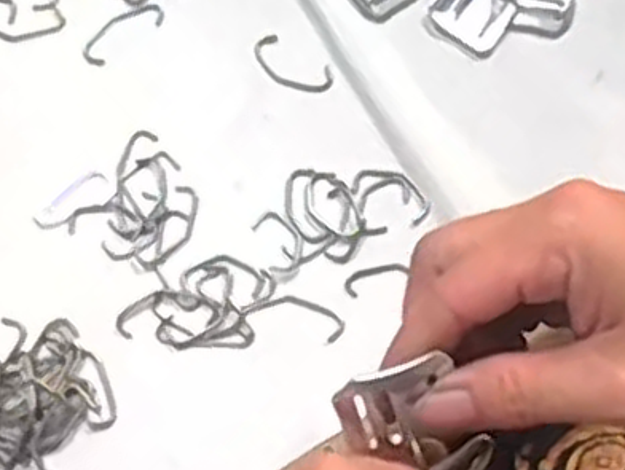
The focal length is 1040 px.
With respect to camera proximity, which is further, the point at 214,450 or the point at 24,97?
the point at 24,97

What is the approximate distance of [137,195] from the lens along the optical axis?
1.490 feet

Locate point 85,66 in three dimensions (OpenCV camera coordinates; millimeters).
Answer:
(-101, -75, 476)

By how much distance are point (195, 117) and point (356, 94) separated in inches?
2.81

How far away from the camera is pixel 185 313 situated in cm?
43.5

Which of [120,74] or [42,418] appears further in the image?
[120,74]

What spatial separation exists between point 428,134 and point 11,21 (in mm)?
196

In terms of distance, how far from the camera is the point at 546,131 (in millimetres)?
451

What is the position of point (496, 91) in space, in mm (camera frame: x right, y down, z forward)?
(82, -64, 460)

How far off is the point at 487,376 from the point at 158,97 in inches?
9.62

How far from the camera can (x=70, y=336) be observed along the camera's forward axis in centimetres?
43.5

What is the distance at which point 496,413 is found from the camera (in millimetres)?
276

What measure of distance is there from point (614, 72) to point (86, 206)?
0.783 feet

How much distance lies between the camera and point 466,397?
0.28 m

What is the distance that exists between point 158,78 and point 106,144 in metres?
0.04

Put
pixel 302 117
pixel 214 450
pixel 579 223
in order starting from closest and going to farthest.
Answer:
pixel 579 223
pixel 214 450
pixel 302 117

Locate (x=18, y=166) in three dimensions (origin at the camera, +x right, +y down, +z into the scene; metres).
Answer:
(-0.126, -0.030, 0.464)

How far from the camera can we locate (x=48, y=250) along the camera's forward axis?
17.70 inches

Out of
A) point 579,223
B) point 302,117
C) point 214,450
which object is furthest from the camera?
point 302,117

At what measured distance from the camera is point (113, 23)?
48.4cm

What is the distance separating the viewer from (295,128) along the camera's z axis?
1.509 feet

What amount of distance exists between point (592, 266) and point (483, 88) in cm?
21.3

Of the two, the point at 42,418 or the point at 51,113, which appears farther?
the point at 51,113
